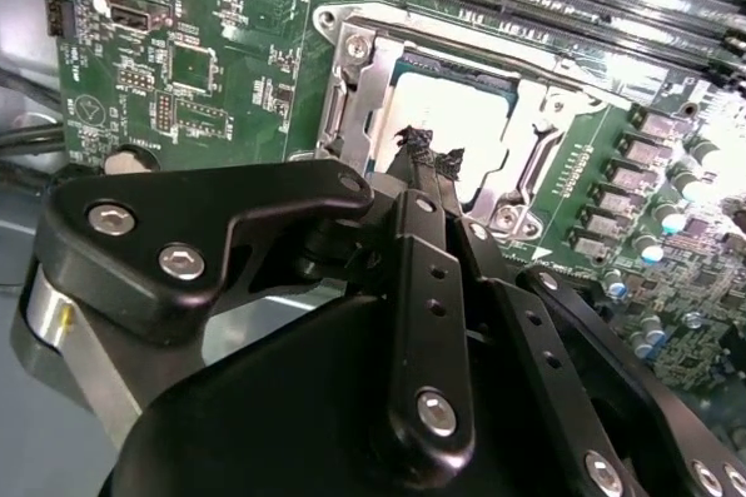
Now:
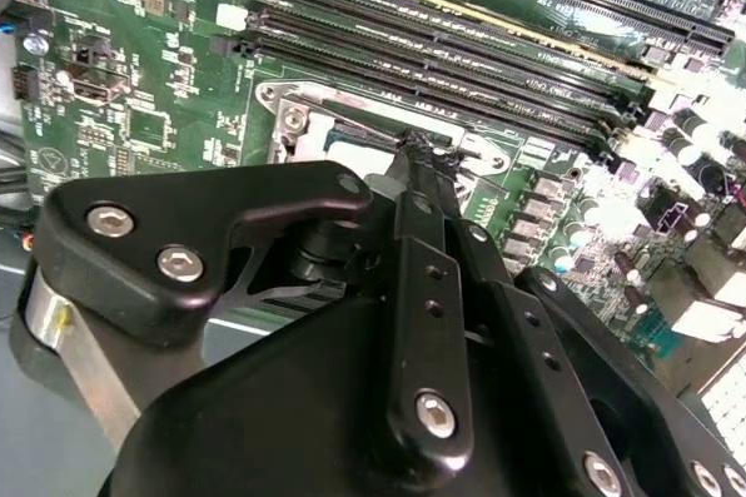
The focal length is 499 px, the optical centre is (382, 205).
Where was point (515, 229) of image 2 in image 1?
[614, 181]
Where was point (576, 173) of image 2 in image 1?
[691, 109]
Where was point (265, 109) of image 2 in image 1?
[324, 39]
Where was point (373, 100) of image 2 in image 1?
[449, 24]
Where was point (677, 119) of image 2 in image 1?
out of view
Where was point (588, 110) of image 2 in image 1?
[713, 26]
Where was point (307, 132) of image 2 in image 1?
[372, 62]
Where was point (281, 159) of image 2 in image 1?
[340, 96]
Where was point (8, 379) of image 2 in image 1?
hidden
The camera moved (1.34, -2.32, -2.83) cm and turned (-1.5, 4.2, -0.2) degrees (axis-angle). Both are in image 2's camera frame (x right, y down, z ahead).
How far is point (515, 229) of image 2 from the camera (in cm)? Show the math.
Match in image 1: (614, 181)
Lens distortion: small
Without the rotation = (614, 181) rotated by (1.5, -4.2, 0.2) degrees = (571, 170)
Shift in y = 170 - 229 = -59 px
Pixels from centre = 170 - 205 = -35 px
Depth = (focal length * move down - pixels from centre * move ahead) / shift = (499 * (-2.32) - (-35) * (-2.83)) / (-59) = (-1157.68 - 99.05) / (-59) = -1256.73 / (-59) = 21.3 cm
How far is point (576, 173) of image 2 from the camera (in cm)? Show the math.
Match in image 1: (691, 109)
Lens distortion: small
Without the rotation = (691, 109) rotated by (1.5, -4.2, 0.2) degrees = (644, 101)
Shift in y = 101 - 173 = -72 px
Pixels from centre = 101 - 205 = -104 px
Depth = (focal length * move down - pixels from centre * move ahead) / shift = (499 * (-2.32) - (-104) * (-2.83)) / (-72) = (-1157.68 - 294.32) / (-72) = -1452 / (-72) = 20.2 cm
